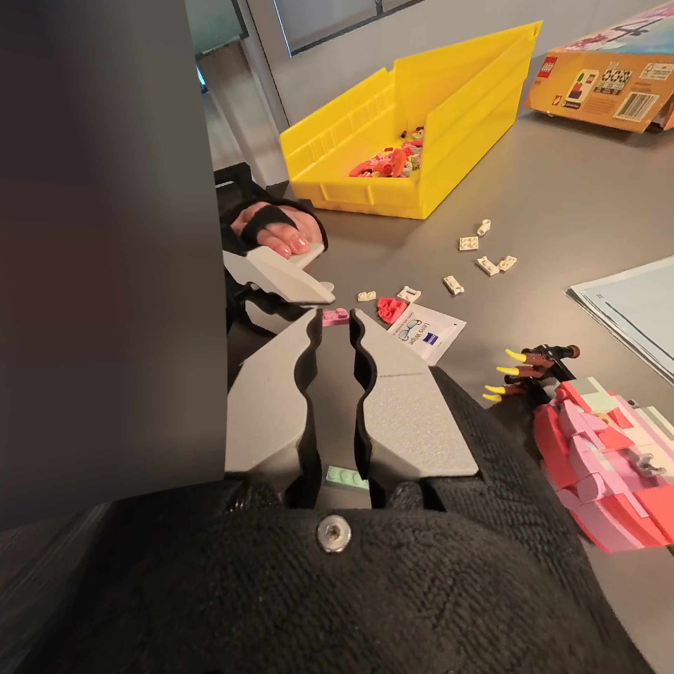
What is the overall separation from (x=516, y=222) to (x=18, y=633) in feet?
1.624

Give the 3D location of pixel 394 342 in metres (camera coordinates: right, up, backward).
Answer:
(0.022, -0.002, -0.108)

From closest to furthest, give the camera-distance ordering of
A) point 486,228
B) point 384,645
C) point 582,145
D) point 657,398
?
1. point 384,645
2. point 657,398
3. point 486,228
4. point 582,145

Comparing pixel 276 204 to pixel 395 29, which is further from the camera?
pixel 395 29

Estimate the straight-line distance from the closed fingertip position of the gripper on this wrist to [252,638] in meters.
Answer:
0.127

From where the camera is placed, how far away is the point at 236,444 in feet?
0.231

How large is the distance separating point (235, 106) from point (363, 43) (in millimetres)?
1066

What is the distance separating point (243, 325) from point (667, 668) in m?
0.324

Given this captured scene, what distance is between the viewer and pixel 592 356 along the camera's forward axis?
177 mm

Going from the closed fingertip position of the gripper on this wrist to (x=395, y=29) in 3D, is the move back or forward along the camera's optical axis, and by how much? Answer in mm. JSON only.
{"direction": "forward", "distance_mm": 1891}

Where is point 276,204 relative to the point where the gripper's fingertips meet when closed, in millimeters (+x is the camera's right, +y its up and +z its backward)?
(-54, 104, -97)

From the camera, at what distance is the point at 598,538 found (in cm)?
11.6

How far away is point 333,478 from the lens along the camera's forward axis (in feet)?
0.565

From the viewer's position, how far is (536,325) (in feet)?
0.662

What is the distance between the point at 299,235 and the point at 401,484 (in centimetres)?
18.0

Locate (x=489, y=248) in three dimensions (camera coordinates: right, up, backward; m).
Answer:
(0.144, 0.084, -0.266)

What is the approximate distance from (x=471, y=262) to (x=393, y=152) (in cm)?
28.2

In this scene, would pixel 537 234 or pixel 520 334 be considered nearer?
pixel 520 334

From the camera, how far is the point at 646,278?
0.650ft

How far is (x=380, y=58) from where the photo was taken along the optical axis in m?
2.154

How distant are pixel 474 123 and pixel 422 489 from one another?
0.400 meters

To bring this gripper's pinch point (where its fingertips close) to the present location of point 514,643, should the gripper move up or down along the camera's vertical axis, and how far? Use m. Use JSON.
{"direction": "down", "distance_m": 0.056}

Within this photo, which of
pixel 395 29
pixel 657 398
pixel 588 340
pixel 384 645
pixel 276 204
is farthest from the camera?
pixel 395 29

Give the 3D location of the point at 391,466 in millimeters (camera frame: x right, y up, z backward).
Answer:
(13, -31, -67)

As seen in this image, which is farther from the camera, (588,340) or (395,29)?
(395,29)

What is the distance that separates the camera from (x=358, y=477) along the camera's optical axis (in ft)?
0.550

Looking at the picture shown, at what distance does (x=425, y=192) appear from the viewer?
296 mm
